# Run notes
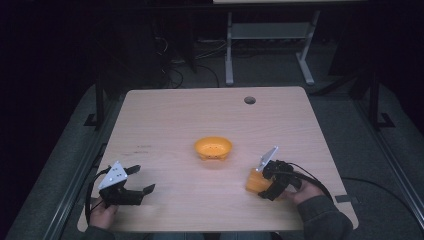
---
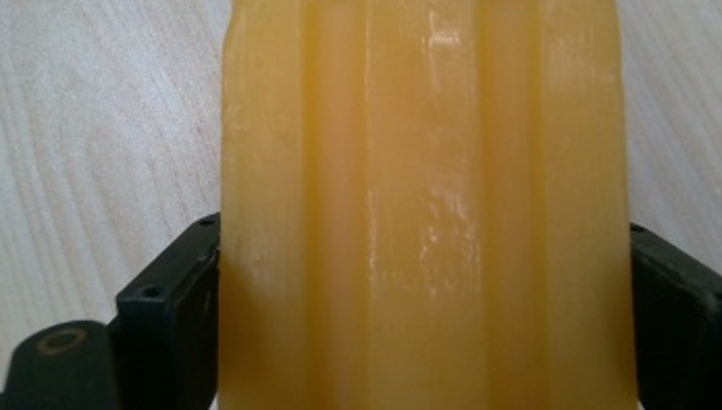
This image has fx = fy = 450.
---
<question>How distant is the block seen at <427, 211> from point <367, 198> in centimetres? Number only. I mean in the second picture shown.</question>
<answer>1.0</answer>
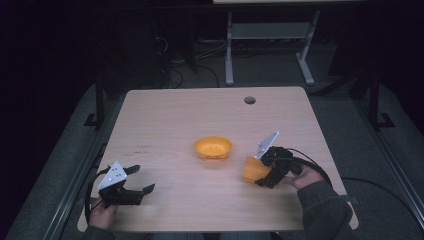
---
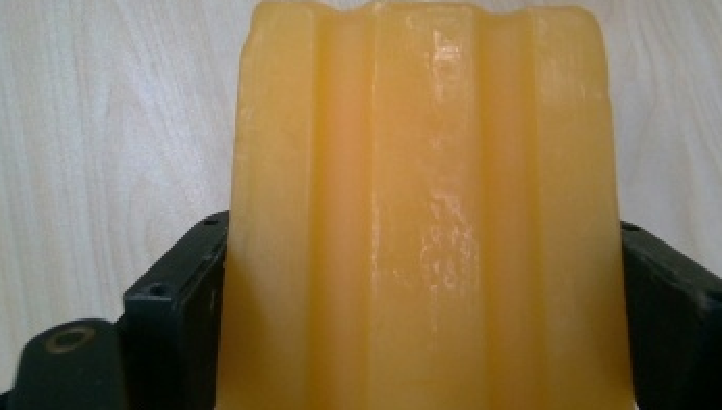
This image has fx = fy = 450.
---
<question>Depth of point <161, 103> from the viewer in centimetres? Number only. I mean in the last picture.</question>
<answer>16.7</answer>
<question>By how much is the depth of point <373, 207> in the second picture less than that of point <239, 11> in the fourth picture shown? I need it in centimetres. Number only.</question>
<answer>9.7</answer>
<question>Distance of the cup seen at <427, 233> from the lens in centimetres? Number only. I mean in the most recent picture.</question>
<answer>7.5</answer>
